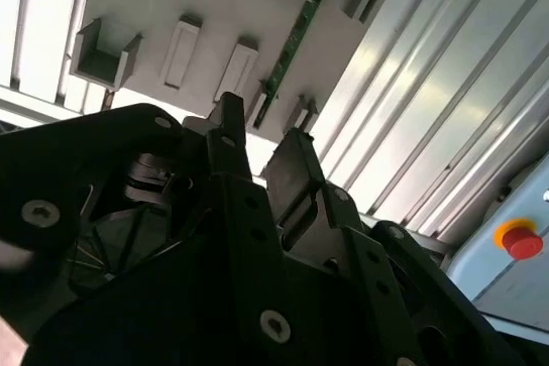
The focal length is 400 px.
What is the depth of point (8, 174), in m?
0.072
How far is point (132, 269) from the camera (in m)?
0.070
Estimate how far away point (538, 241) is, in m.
0.349
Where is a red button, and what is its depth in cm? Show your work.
Position in the image: (522, 242)
Endpoints: (509, 231), (534, 256)
Size in the image = sqrt((534 - 509)^2 + (256 - 231)^2) = 35 px
True size: about 3.1 cm
Distance = focal length * true size / size in the image = 400 * 3.1 / 35 = 35.4 cm
